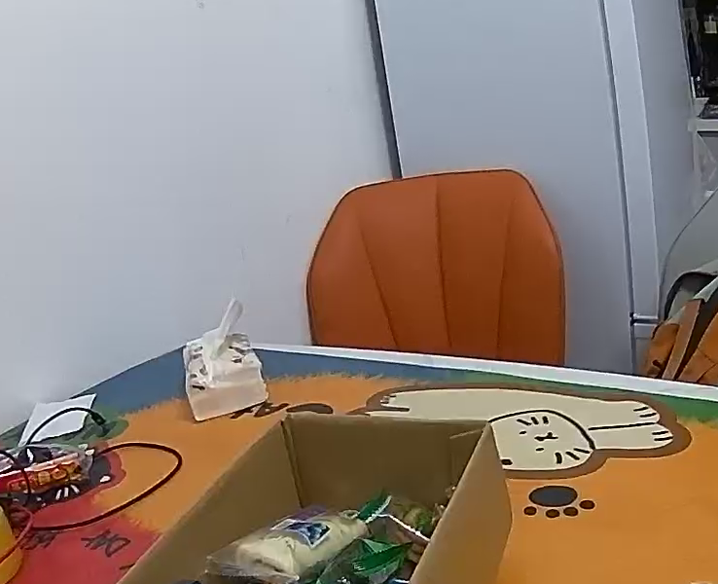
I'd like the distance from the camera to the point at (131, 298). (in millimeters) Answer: 1095 millimeters
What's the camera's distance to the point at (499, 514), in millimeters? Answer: 435 millimeters
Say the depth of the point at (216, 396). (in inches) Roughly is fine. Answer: 31 inches
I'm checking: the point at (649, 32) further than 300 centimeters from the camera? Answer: no
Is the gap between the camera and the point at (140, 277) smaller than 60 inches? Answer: yes
